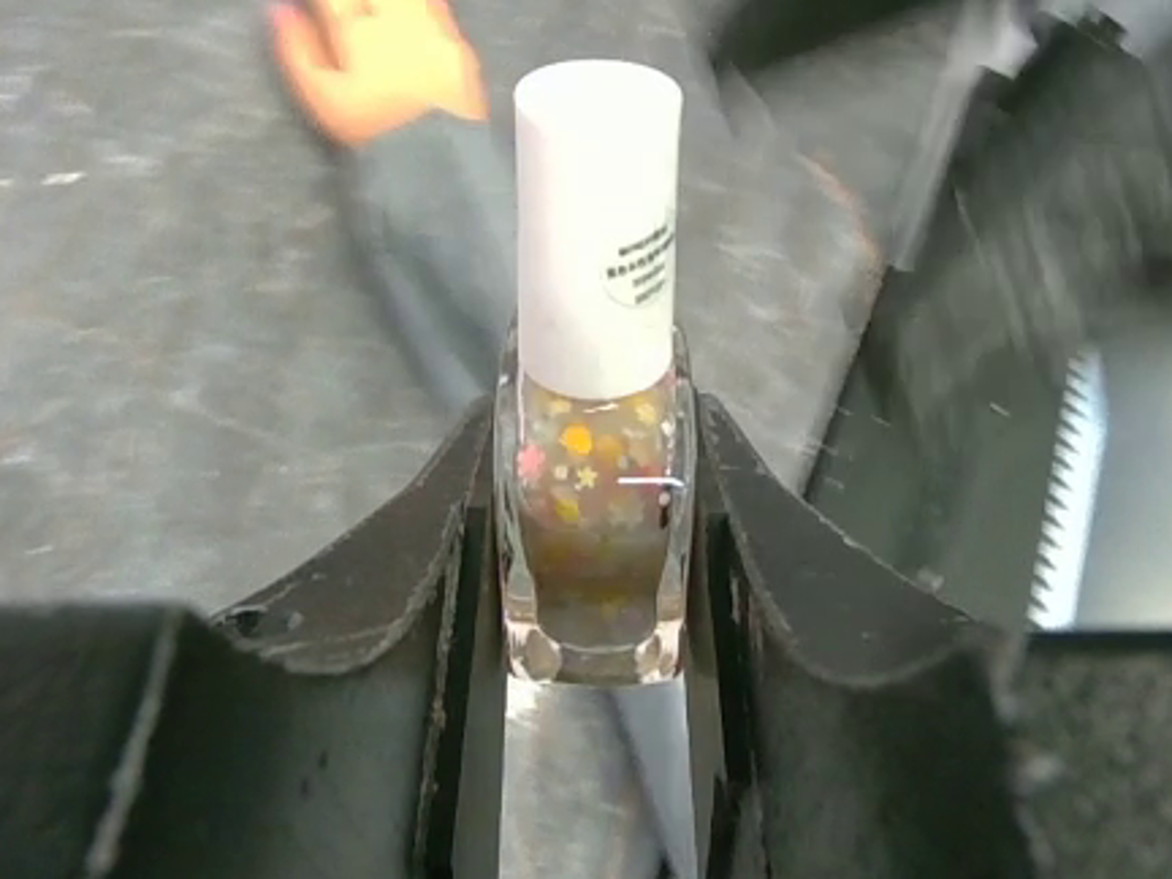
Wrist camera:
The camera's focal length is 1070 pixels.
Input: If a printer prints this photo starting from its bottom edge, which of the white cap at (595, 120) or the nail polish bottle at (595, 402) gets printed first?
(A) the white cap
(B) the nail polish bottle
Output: B
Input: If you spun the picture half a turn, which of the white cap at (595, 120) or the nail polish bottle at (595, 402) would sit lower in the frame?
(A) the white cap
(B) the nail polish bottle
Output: A
